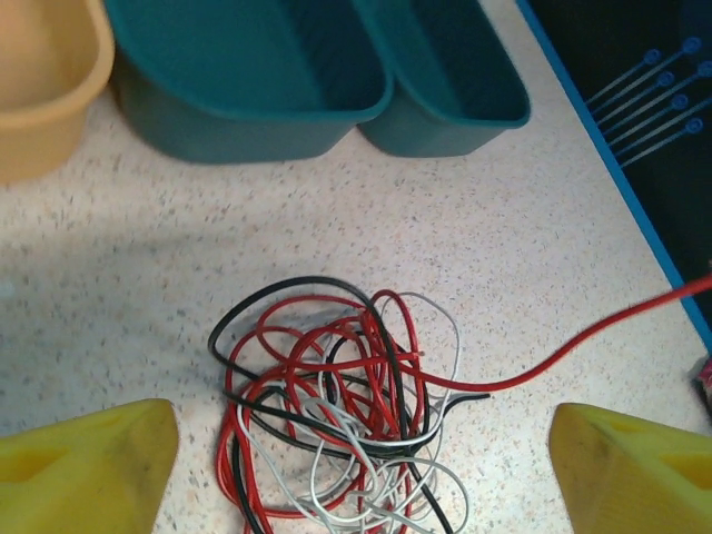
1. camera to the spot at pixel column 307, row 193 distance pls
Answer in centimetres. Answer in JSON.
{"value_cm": 29}
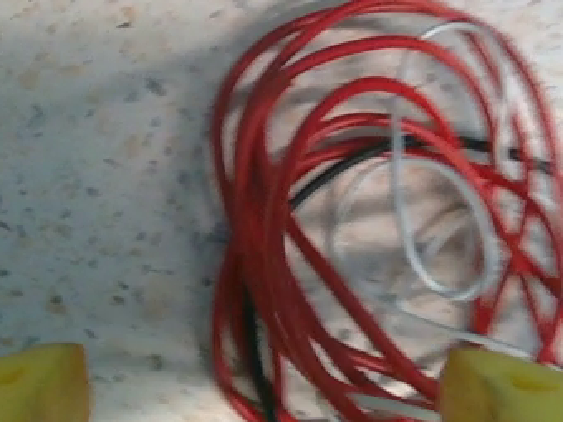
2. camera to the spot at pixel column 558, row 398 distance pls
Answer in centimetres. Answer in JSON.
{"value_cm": 8}
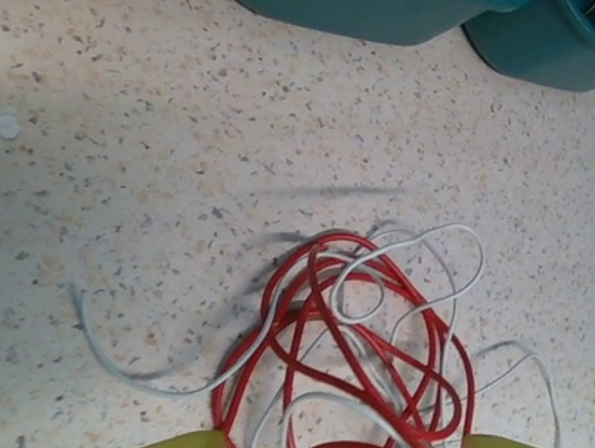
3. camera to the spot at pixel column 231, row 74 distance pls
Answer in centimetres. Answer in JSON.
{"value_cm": 23}
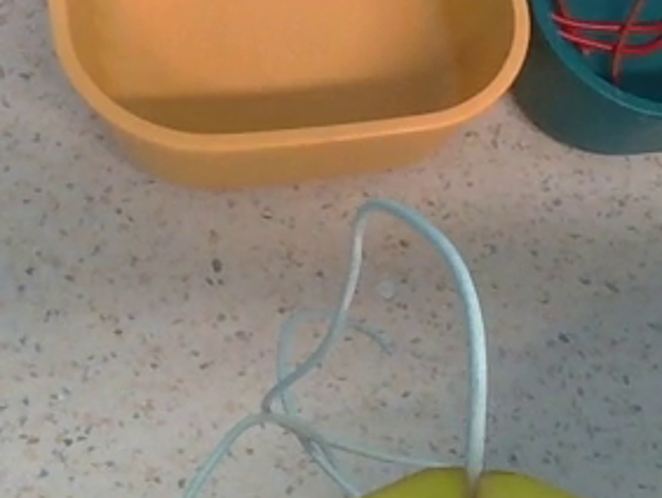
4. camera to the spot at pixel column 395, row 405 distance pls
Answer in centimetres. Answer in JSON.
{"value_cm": 34}
